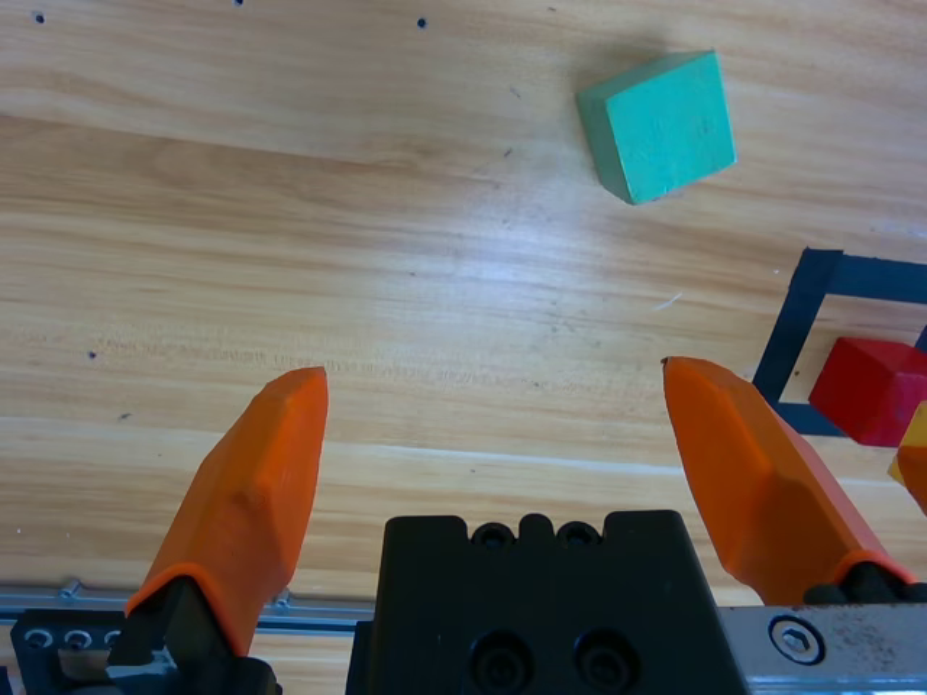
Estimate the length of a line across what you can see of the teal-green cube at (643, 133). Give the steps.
True span ≈ 5.3 cm
Opposite edges: (590, 153), (728, 103)
Span in the image = sqrt((728 - 590)^2 + (153 - 103)^2) = 147 px
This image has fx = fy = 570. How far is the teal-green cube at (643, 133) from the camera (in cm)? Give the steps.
Distance from the camera = focal length * true span / span in the image = 570 * 5.3 / 147 = 20.6 cm
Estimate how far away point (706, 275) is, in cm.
26.8
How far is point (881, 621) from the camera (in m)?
0.07
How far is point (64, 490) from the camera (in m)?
0.29
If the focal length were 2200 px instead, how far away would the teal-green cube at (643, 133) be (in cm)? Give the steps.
Distance from the camera = focal length * true span / span in the image = 2200 * 5.3 / 147 = 79.3 cm
